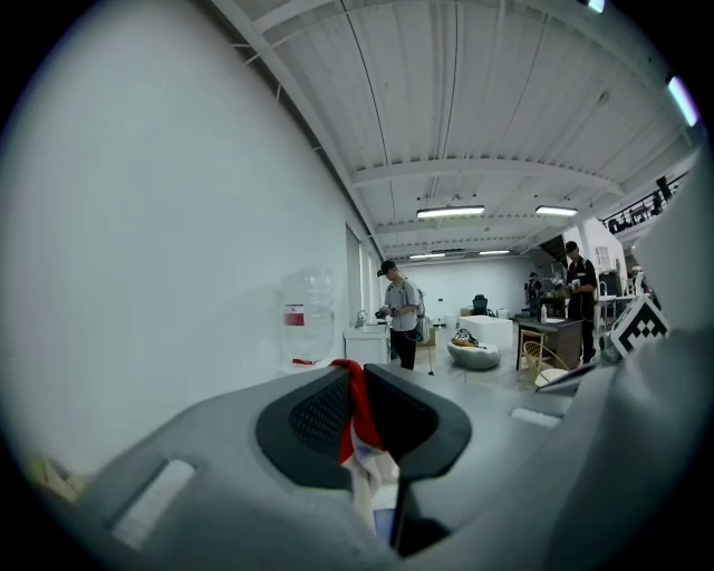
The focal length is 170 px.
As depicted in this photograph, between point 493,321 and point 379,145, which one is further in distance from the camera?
point 493,321

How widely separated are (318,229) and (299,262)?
476 mm

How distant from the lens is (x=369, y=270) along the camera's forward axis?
166.11 inches

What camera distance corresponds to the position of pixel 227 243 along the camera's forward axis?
0.616 meters

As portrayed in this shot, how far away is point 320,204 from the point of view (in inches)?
61.34

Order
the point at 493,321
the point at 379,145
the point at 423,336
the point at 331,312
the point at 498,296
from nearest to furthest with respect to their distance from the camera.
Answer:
the point at 331,312 → the point at 379,145 → the point at 423,336 → the point at 493,321 → the point at 498,296

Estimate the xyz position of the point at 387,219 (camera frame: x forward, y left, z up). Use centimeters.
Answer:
(349.4, -73.2, 137.0)

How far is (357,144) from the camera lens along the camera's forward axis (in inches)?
62.67

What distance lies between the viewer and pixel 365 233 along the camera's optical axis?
150.27 inches

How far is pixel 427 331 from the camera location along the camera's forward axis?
6.864 ft

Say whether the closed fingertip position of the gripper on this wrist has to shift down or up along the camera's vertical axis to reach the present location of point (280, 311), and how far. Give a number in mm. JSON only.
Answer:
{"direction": "down", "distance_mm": 121}

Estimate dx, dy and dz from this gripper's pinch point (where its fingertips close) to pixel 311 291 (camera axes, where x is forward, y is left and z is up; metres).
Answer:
(0.681, 0.210, 0.007)

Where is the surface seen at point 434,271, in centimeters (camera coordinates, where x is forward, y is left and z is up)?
(530.7, -269.4, 35.0)

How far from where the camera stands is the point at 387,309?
2.067m

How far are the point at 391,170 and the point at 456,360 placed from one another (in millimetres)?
3059

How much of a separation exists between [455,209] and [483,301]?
3.920m

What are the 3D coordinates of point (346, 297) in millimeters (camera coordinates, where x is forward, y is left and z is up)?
(2104, 96, -192)

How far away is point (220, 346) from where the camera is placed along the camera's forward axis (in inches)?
21.44

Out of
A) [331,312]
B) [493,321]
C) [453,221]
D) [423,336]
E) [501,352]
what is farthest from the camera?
[453,221]

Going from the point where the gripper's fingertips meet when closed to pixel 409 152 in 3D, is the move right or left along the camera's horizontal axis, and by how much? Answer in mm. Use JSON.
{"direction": "right", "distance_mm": 669}

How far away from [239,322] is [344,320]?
1.397 metres

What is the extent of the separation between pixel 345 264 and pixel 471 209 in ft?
7.460

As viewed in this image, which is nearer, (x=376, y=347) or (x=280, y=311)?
(x=280, y=311)

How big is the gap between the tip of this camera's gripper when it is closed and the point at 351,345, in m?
1.869

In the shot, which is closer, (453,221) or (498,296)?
(453,221)

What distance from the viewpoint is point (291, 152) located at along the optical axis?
3.540 feet

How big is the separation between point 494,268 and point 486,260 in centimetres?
38.9
